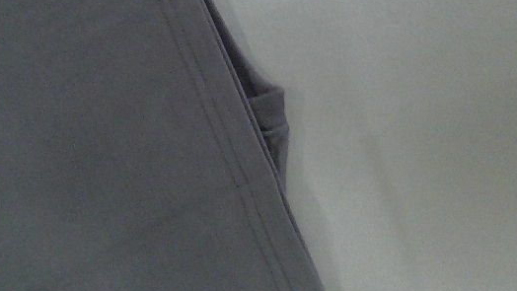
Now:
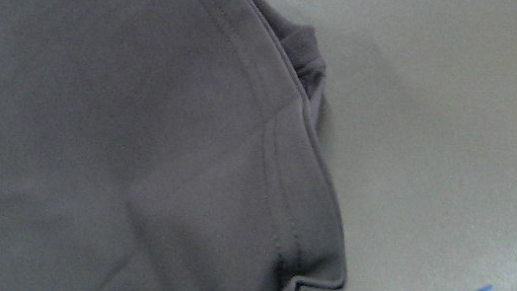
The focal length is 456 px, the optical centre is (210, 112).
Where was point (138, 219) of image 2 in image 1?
out of view
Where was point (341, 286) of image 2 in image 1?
out of view
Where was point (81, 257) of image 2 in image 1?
out of view
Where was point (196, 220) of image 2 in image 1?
out of view
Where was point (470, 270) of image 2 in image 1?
out of view
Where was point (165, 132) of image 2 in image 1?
out of view
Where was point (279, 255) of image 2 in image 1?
out of view
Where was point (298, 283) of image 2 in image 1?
out of view
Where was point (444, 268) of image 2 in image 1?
out of view
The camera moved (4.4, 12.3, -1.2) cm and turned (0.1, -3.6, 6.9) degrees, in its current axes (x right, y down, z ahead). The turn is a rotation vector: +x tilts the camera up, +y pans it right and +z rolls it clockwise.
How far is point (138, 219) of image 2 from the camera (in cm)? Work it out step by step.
Match in image 1: out of view, so can't triangulate
Estimated depth ≈ 24.9 cm
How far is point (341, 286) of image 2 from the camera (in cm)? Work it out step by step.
Match in image 1: out of view, so can't triangulate
Estimated depth ≈ 19.5 cm
